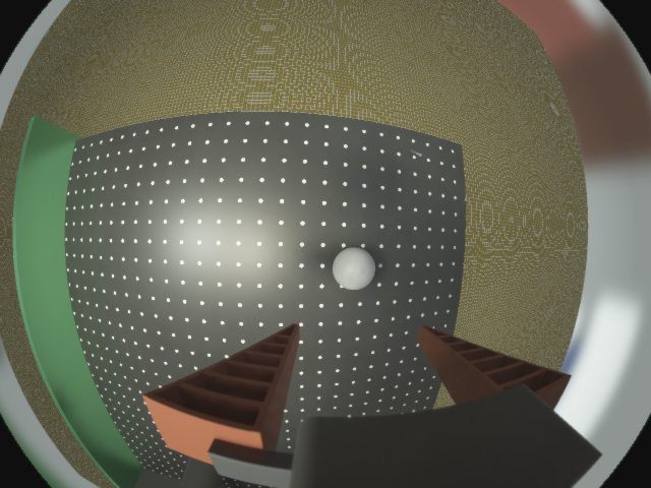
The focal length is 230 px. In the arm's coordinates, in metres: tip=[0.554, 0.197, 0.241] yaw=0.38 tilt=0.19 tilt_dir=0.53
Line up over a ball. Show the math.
Ball: at (353, 268)
Where the gripper would land: (314, 271)
Gap right in the picture ≈ 0.041 m
Gap up in the picture ≈ 0.014 m
Picture right, in the arm's axes = (cos(yaw), sin(yaw)) = (cos(0.38), sin(0.38)) = (0.929, 0.371)
Picture up, in the arm's axes = (-sin(yaw), cos(yaw)) = (-0.371, 0.929)
Move = gap right * picture right + gap up * picture up = 0.041 * (0.929, 0.371) + 0.014 * (-0.371, 0.929) = (0.033, 0.028) m
Target = tip + move = (0.554, 0.197) + (0.033, 0.028) = (0.587, 0.225) m
Length of the move = sqrt(0.033^2 + 0.028^2) = 0.043 m
Lined up already (within 0.02 m)? 0.043 >= 0.02, so no
